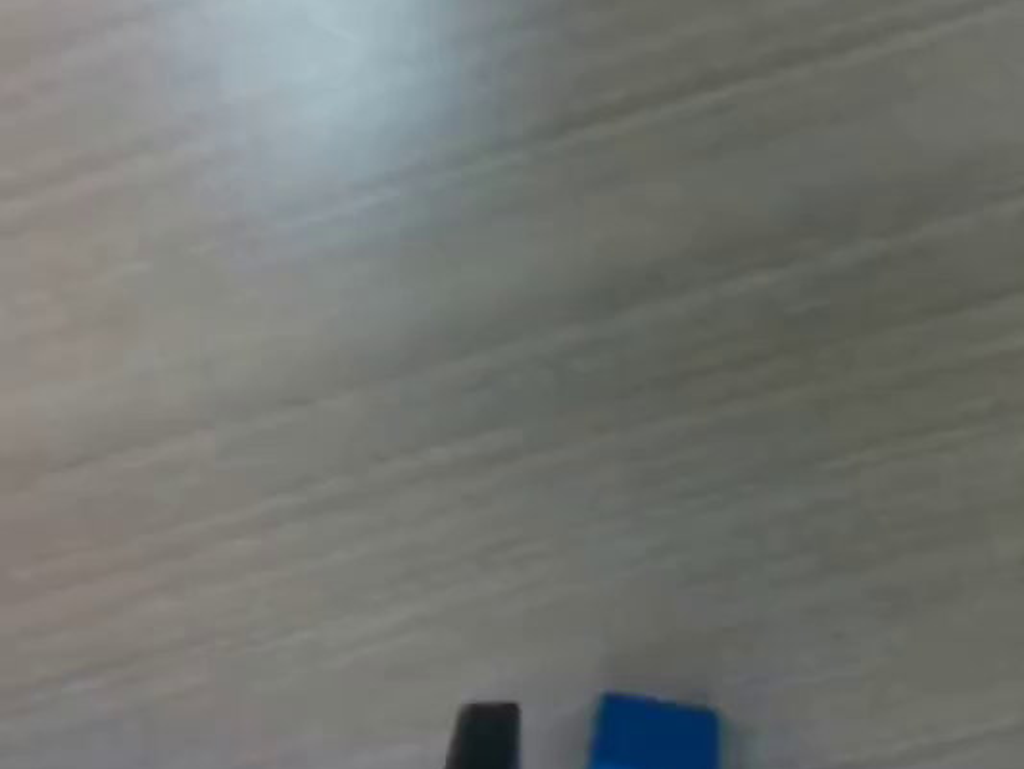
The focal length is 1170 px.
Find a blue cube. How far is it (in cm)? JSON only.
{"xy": [646, 741], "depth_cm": 23.2}
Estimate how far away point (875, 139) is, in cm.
22.5
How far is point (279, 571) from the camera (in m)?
0.249
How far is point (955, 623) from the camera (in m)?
0.240
